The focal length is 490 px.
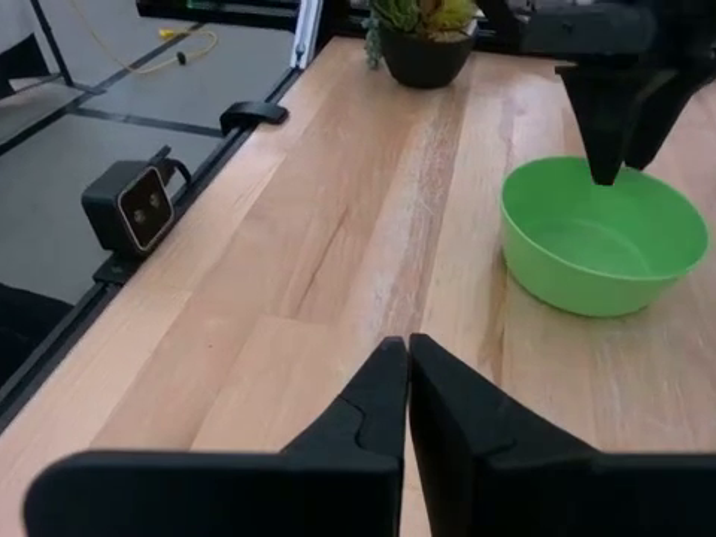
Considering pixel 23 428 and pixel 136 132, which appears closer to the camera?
pixel 23 428

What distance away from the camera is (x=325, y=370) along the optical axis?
25.4 cm

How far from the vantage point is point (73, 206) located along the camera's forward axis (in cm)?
151.9

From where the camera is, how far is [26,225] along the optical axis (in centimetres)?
145.5

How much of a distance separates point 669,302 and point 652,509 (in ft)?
1.021

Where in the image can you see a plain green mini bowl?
[601, 240]

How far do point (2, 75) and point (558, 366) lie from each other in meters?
2.433

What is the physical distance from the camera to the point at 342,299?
290 mm

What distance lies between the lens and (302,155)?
40.0 centimetres

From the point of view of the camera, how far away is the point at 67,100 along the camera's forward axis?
202.8cm

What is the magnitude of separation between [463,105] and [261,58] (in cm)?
212.6

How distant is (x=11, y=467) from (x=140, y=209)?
151mm

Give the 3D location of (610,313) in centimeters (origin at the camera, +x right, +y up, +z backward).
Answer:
(14.6, -2.6, -28.1)

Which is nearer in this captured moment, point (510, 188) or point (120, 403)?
point (120, 403)

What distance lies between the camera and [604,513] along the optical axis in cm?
3.5

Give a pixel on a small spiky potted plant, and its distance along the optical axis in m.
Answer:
[425,32], 0.449 m

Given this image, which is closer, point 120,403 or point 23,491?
point 23,491

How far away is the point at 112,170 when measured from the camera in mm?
285

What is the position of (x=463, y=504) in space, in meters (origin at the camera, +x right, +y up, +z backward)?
(0.014, -0.033, -0.066)
